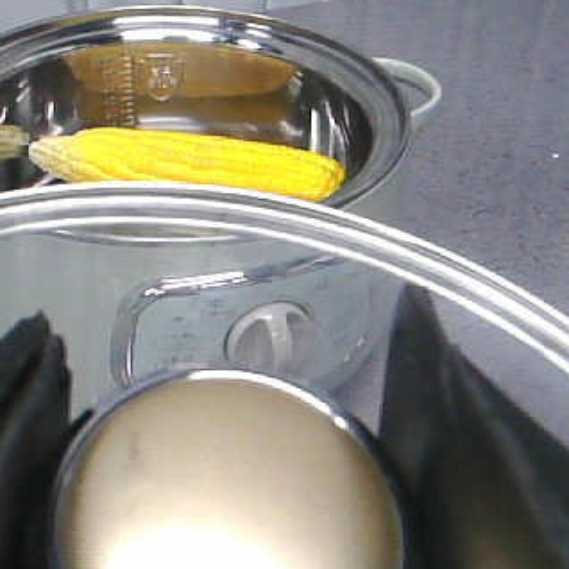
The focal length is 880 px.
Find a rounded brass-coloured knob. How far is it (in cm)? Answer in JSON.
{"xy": [231, 509], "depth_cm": 9.1}
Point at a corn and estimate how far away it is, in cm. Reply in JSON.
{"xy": [190, 165], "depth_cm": 45.8}
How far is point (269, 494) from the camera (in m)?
0.092
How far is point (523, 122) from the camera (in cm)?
71.2
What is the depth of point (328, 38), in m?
0.499
